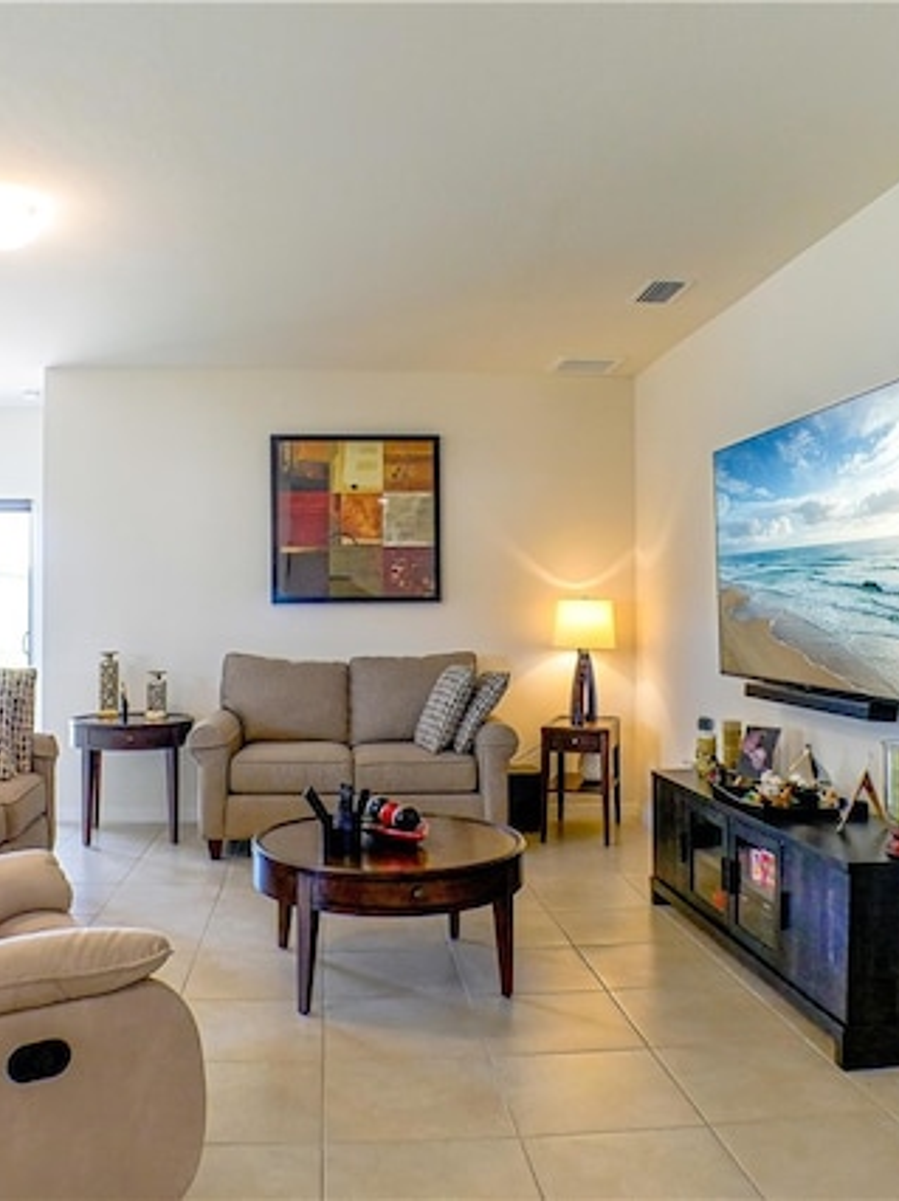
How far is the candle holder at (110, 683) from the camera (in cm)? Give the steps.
Edge pixels: (110, 650), (110, 715)
Actual size ≈ 34.5 cm
Size in pixels = 715 - 650 = 65 px
Focal length ≈ 1000 px
Depth = focal length · actual size / size in pixels = 1000 · 34.5 / 65 = 530.8 cm
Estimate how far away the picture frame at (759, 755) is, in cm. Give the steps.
Edge pixels: (764, 726), (752, 778)
Actual size ≈ 19.8 cm
Size in pixels = √((764 - 752)² + (778 - 726)²) = 53 px
Depth = focal length · actual size / size in pixels = 1000 · 19.8 / 53 = 373.6 cm
